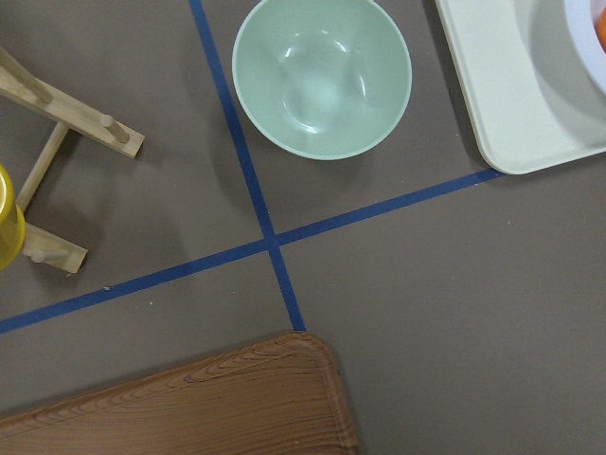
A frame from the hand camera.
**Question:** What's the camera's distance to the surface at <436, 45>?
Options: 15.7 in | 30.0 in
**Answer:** 15.7 in

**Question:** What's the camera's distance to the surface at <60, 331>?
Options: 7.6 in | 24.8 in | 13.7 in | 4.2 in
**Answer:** 13.7 in

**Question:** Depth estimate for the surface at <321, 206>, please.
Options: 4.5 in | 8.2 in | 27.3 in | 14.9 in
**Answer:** 14.9 in

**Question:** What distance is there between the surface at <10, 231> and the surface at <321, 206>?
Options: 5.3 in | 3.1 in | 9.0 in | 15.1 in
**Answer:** 9.0 in

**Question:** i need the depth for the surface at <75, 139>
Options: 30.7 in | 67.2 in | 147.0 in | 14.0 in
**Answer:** 14.0 in

